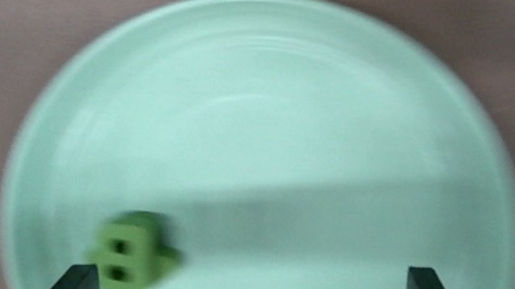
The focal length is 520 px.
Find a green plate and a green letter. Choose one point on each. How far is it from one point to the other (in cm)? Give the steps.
Green plate: pixel (443, 118), depth ≈ 19.7 cm
Green letter: pixel (133, 254), depth ≈ 21.1 cm
Gap in the image plane ≈ 13.3 cm
Depth gap = 21.1 - 19.7 = 1.4 cm
Distance = √(gap in the image plane² + depth gap²) = √(13.3² + 1.4²) = 13.4 cm
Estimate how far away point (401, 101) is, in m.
0.204
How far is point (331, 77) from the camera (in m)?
0.208
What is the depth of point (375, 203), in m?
0.218
